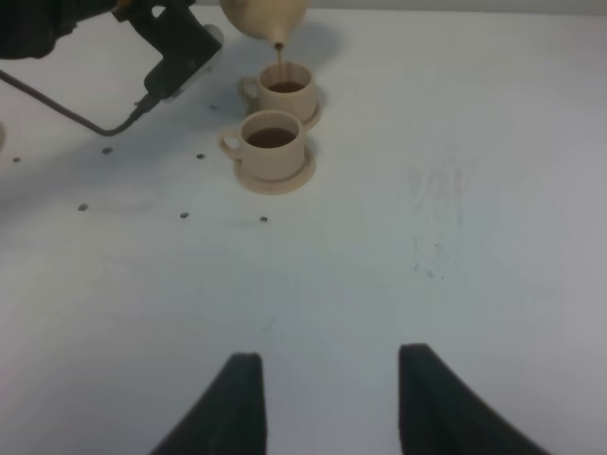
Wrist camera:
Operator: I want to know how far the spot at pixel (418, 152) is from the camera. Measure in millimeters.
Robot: About 525 millimetres
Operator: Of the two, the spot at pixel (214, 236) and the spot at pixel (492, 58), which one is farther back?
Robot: The spot at pixel (492, 58)
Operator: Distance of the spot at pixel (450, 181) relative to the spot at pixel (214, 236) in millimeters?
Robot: About 208 millimetres
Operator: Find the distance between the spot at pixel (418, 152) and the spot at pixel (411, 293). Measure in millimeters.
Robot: About 159 millimetres
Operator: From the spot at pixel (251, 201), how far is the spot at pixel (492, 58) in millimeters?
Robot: About 320 millimetres
